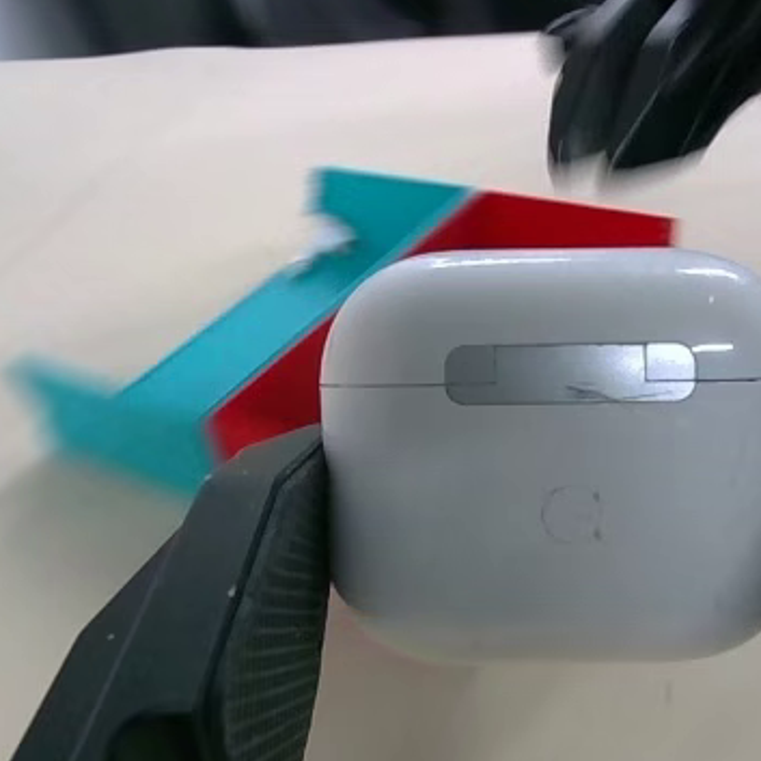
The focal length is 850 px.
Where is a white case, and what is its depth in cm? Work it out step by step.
Position in the image: (565, 447)
Endpoints: (562, 251), (562, 658)
Span in the image = 658 − 251 = 407 px
Physical span ≈ 4.5 cm
Depth = focal length × physical span ÷ span in the image = 850 × 4.5 ÷ 407 = 9.4 cm
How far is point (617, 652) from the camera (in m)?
0.092
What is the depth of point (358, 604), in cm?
9.4
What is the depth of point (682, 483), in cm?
8.7
